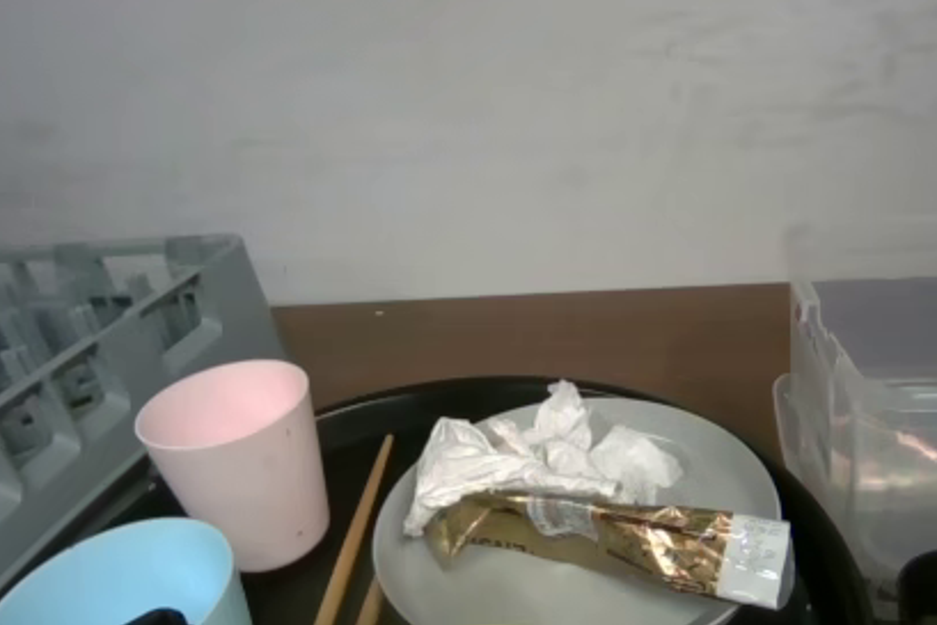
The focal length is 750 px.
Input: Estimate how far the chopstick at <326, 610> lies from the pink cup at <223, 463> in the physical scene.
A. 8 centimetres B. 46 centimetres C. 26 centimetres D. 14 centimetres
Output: A.
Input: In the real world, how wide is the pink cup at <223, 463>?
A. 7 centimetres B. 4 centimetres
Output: A.
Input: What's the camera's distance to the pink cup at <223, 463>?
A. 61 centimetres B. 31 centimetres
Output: B.
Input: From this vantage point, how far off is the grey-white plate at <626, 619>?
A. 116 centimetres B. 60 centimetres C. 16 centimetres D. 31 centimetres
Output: D.
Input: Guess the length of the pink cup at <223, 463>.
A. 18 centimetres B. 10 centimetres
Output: B.
